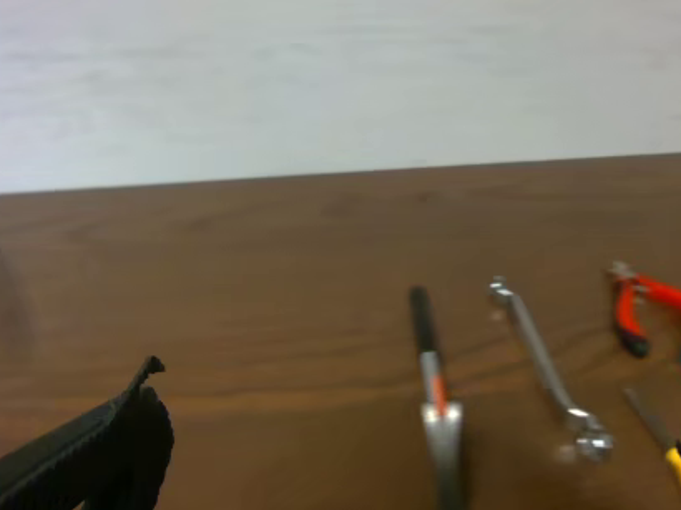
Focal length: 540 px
1. Report the depth value at the screwdriver at (653, 424).
[1] 0.96 m [2] 0.17 m [3] 0.31 m [4] 0.54 m
[3] 0.31 m
2. Figure out whether the screwdriver at (653, 424) lies left or right of the hand.
[1] right [2] left
[1] right
